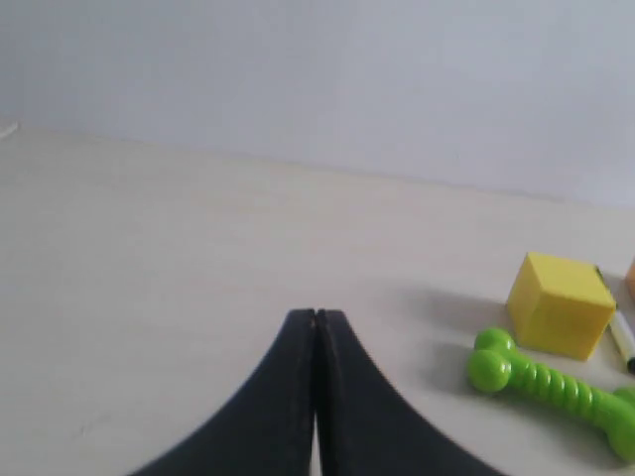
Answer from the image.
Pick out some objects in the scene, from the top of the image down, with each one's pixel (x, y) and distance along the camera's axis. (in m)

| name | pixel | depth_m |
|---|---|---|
| yellow cube block | [556, 305] | 0.405 |
| white and black marker | [620, 329] | 0.457 |
| green dumbbell toy | [495, 364] | 0.364 |

